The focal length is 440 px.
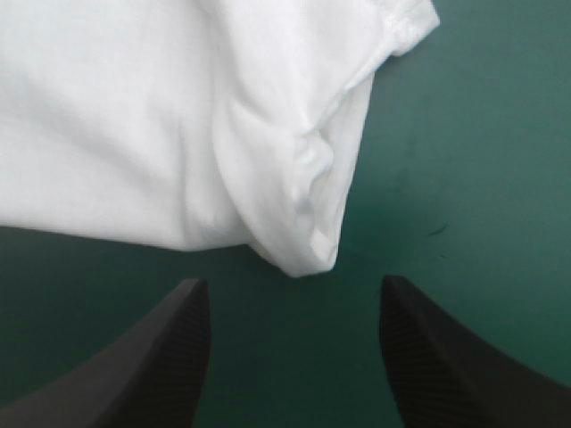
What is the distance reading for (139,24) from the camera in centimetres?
16.5

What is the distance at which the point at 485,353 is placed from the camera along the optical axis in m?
0.080

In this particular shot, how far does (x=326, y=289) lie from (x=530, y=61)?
4.55 inches

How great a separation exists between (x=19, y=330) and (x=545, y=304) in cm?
21.5

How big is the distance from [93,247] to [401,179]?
0.128 metres

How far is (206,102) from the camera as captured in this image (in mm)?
160

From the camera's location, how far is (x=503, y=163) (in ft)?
0.553

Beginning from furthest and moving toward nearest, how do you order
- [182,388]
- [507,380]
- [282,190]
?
[282,190] → [182,388] → [507,380]

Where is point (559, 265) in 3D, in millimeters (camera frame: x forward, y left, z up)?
(171, -106, -28)

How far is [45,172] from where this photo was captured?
17.5 centimetres

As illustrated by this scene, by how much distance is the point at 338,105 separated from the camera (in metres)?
0.141

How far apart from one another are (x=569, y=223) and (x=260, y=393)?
14.0 centimetres

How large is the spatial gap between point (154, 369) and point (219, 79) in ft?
0.312

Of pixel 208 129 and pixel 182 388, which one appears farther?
pixel 208 129

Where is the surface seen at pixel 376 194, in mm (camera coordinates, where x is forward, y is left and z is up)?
(173, -36, -1)

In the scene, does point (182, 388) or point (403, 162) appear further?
point (403, 162)

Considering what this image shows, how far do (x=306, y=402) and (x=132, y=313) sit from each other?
81 mm

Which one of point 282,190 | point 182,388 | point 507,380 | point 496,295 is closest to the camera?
point 507,380

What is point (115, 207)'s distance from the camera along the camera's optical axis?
0.571ft

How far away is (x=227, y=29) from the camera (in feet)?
0.449

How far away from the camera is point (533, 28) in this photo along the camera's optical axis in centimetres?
16.2

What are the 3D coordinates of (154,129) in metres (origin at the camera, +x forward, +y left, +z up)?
(0.165, 0.048, 0.024)

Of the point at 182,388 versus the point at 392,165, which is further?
the point at 392,165
